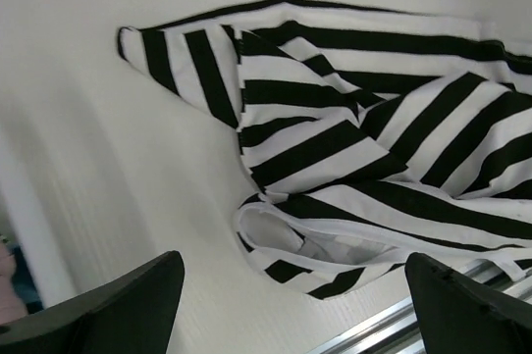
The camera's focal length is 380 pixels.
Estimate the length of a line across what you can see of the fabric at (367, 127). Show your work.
Real size ~ 24.6 cm
Opposite edges: (355, 7), (382, 274)
Apparent size = sqrt((382 - 355)**2 + (274 - 7)**2) = 268 px
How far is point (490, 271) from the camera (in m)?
0.367
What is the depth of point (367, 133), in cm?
30.9
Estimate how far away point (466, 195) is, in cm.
30.4
